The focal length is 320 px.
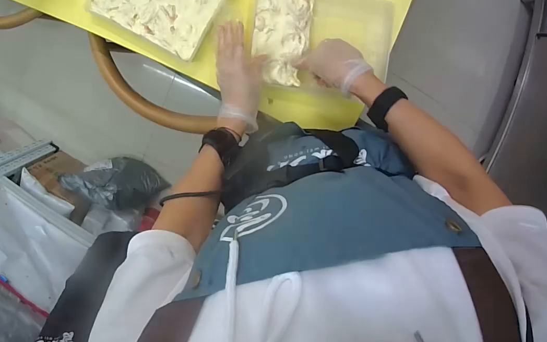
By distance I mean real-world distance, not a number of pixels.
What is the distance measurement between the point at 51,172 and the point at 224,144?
115.1cm

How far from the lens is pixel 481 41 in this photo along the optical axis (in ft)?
3.971

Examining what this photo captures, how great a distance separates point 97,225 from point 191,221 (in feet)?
3.171

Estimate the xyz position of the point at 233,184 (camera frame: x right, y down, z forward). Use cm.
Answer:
(-5.1, 1.8, 41.4)

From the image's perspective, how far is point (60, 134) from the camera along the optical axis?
54.15 inches

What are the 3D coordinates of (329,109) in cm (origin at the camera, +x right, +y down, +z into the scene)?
(9.9, -10.2, 54.2)

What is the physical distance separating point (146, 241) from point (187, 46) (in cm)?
33.8

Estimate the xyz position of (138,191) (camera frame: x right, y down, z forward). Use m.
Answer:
(-0.554, 0.091, 1.250)

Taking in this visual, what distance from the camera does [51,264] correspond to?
834mm

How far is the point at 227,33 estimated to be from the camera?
1.534 feet

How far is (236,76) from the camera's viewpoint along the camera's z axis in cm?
46.0

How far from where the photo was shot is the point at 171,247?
304mm

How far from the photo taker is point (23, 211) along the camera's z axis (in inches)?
35.87

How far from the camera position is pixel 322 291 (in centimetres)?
18.9

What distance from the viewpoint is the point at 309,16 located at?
0.486 m
